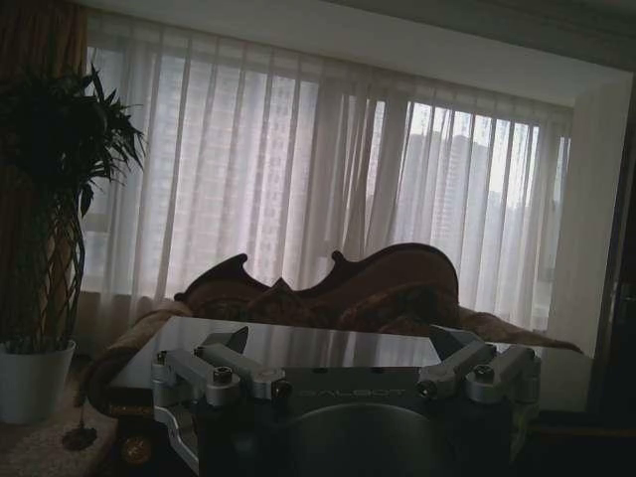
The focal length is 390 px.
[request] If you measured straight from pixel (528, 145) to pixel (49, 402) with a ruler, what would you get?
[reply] 3.63 m
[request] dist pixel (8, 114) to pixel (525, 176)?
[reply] 3.39 m
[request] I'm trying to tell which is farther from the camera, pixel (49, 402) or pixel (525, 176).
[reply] pixel (525, 176)
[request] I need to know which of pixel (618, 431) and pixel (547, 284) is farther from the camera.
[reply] pixel (547, 284)
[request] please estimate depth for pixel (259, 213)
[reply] 2.79 m
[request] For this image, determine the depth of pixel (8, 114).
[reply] 1.73 m
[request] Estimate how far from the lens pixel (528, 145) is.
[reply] 3.17 m
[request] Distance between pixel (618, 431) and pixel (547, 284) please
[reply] 2.85 m
